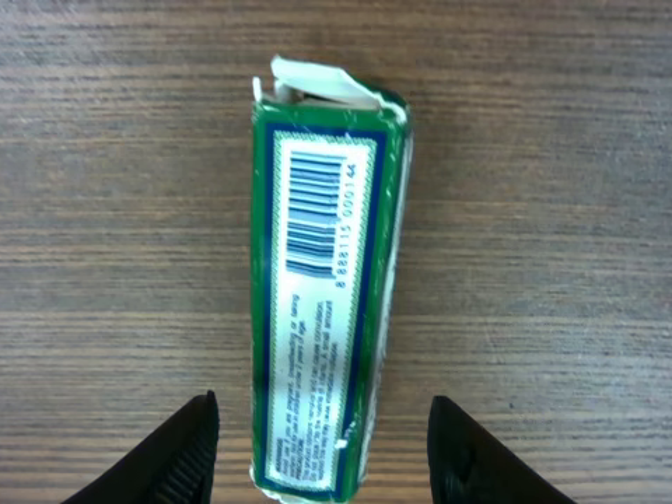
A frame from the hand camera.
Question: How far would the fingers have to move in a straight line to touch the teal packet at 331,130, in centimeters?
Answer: 5.8 centimeters

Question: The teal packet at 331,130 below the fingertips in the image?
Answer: no

